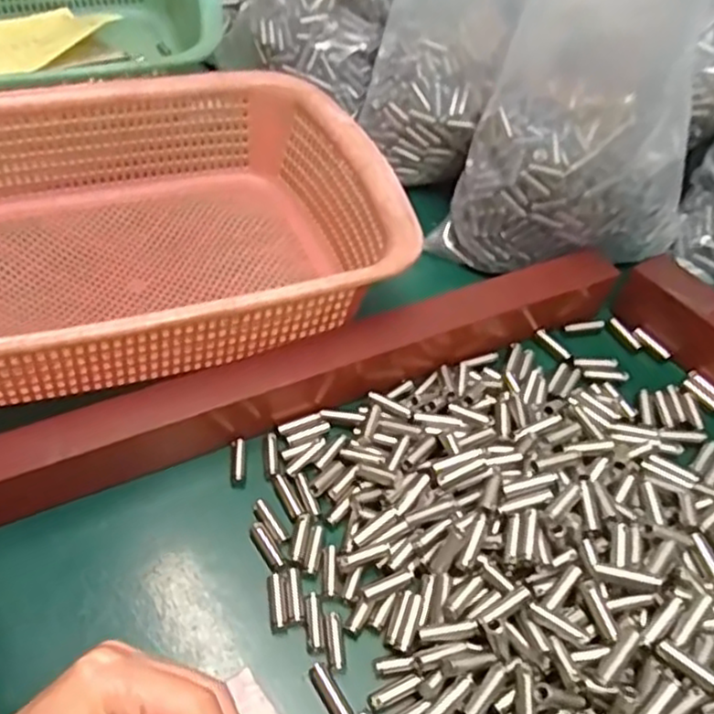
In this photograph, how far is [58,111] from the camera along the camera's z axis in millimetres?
435

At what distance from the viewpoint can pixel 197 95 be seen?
0.470m

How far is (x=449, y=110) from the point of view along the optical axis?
482 mm

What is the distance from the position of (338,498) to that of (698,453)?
0.195 meters

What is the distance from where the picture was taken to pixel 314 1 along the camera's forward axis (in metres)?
0.513

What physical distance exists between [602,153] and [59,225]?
336 mm

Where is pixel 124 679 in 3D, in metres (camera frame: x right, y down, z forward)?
(-0.080, 0.111, 0.228)

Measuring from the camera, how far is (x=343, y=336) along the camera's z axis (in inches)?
14.96

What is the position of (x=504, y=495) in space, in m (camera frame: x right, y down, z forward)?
(0.067, 0.066, 0.338)

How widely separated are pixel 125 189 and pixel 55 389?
0.195 meters

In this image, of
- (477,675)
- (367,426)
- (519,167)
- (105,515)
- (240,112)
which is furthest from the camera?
(240,112)

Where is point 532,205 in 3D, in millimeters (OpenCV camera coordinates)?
(98, -87, 427)

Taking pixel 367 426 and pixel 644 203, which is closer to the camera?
pixel 367 426

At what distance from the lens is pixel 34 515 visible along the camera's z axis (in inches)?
12.92

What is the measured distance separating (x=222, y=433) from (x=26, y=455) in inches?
3.97

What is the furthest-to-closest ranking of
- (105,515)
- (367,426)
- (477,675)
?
(367,426), (105,515), (477,675)

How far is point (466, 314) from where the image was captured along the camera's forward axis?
401mm

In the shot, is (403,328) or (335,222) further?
(335,222)

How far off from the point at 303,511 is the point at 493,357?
0.506 ft

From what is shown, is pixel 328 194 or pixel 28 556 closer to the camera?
pixel 28 556

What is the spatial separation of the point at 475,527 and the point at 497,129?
0.239 metres

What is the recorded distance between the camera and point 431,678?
0.292 meters

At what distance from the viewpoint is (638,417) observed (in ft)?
1.333
